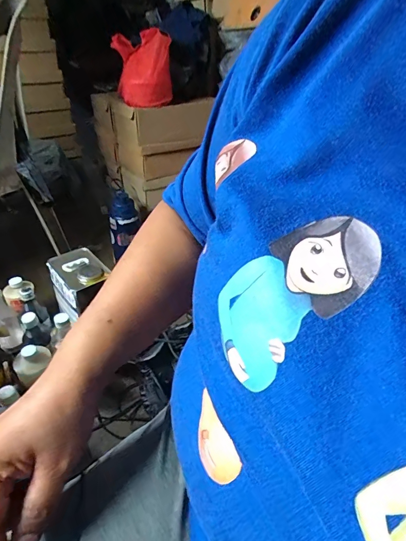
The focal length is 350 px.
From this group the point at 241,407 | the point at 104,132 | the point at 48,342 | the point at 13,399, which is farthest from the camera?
the point at 104,132

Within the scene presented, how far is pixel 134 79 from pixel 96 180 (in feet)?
2.135

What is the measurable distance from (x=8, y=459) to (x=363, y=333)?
230 millimetres

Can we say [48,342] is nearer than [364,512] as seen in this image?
No

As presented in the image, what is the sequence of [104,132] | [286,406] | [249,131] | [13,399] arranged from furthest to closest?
[104,132] → [13,399] → [249,131] → [286,406]

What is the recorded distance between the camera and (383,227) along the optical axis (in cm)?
14.8

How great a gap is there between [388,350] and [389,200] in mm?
64

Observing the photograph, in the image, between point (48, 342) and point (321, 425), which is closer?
point (321, 425)

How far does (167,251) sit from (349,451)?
234 mm

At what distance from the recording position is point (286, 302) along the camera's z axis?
149 mm

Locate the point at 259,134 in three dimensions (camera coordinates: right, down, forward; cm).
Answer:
(3.3, -7.9, 20.4)

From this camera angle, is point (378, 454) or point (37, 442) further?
point (37, 442)

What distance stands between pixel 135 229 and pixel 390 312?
102.3 cm

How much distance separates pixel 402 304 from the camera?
0.134m

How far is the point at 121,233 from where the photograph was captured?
1.084 metres

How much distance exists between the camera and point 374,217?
152 millimetres

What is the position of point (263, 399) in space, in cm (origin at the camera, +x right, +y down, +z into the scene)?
(2.5, 5.4, 14.7)

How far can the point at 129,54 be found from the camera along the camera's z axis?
0.976 metres

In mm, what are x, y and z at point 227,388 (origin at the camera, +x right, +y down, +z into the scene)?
(12, 57, 170)

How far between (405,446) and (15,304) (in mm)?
976

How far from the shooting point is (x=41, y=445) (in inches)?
9.25

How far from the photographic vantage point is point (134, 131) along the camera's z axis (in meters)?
1.017

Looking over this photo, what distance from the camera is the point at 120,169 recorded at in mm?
1208
